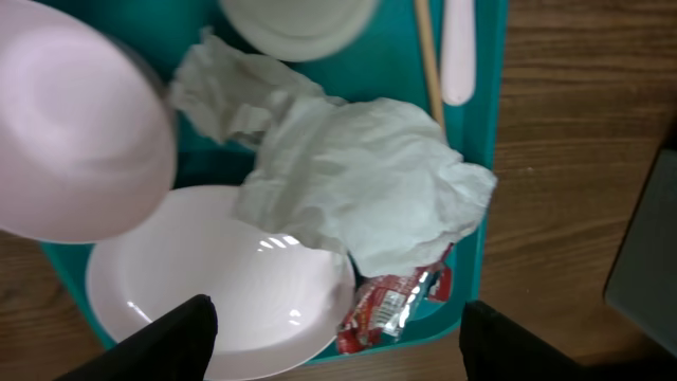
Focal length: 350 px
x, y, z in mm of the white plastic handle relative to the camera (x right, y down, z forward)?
(72, -79, 205)
